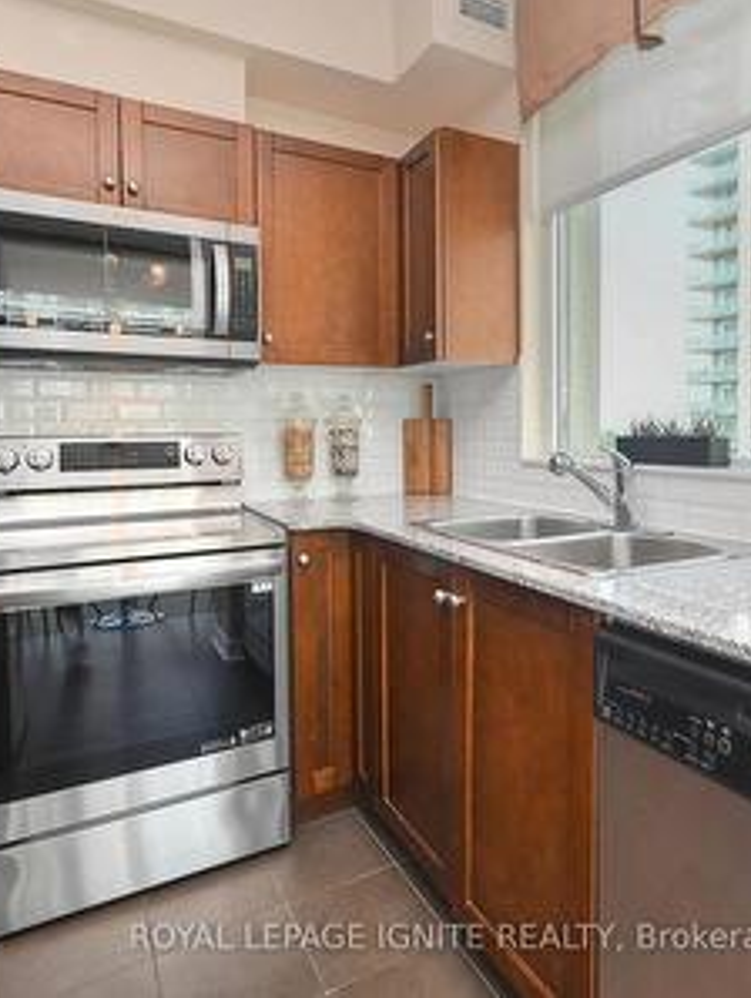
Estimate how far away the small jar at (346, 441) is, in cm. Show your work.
Edge pixels: (346, 397), (340, 484)
Real size ≈ 33.6 cm
Apparent size = √((346 - 340)² + (484 - 397)²) = 87 px
Focal length ≈ 710 px
Distance = focal length · real size / apparent size = 710 · 33.6 / 87 = 274.2 cm
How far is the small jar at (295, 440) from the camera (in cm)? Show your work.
Edge pixels: (299, 393), (298, 486)
Real size ≈ 34.7 cm
Apparent size = √((299 - 298)² + (486 - 393)²) = 93 px
Distance = focal length · real size / apparent size = 710 · 34.7 / 93 = 264.9 cm
